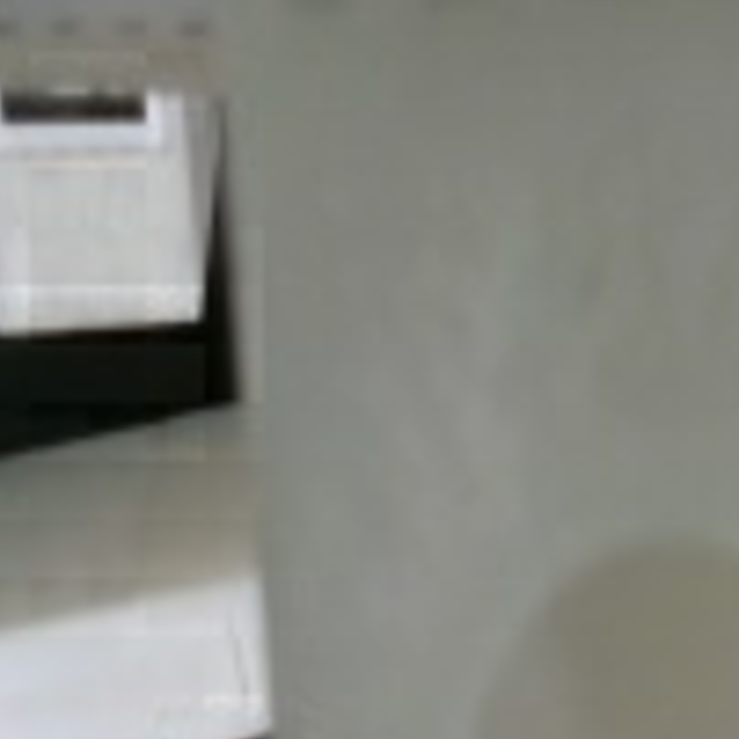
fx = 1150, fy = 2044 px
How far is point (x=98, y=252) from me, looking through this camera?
17.5 cm
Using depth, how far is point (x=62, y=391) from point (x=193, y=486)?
3.0 cm
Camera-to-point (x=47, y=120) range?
16.8 cm
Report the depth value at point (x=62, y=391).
22.8 cm
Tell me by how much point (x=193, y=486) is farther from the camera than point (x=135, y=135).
4.9 cm
